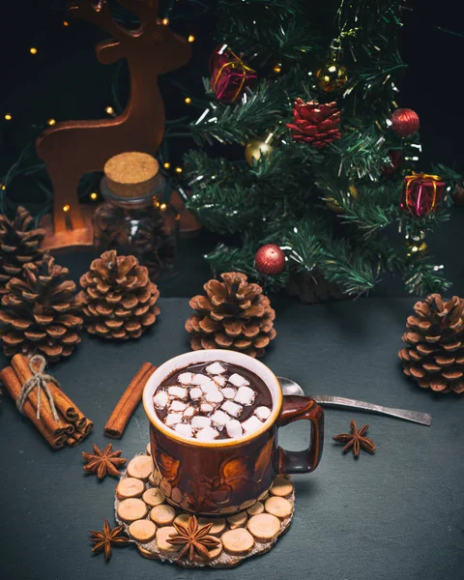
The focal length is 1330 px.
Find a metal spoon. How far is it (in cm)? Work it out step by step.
Position in the image: (355, 404)
Edge pixels: (281, 385), (430, 421)
Size in the image = √((430 − 281)² + (421 − 385)²) = 153 px
True size ≈ 11.2 cm
Distance = focal length × true size ÷ size in the image = 1330 × 11.2 ÷ 153 = 97.4 cm
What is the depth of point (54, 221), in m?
1.158
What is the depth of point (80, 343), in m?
1.033
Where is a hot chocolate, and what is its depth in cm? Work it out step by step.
Position in the image: (213, 401)
Edge pixels: (153, 400), (272, 402)
Size in the image = √((272 − 153)² + (402 − 400)²) = 119 px
True size ≈ 7.9 cm
Distance = focal length × true size ÷ size in the image = 1330 × 7.9 ÷ 119 = 88.3 cm
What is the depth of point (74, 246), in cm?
114.7
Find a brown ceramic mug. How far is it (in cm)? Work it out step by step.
Position in the image: (228, 458)
Edge pixels: (155, 464), (323, 421)
Size in the image = √((323 − 155)² + (464 − 421)²) = 173 px
True size ≈ 11.3 cm
Distance = focal length × true size ÷ size in the image = 1330 × 11.3 ÷ 173 = 86.9 cm
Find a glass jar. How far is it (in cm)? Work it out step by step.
Position in the image: (135, 228)
Edge pixels: (100, 188), (173, 259)
Size in the image = √((173 − 100)² + (259 − 188)²) = 102 px
True size ≈ 8.5 cm
Distance = focal length × true size ÷ size in the image = 1330 × 8.5 ÷ 102 = 110.8 cm
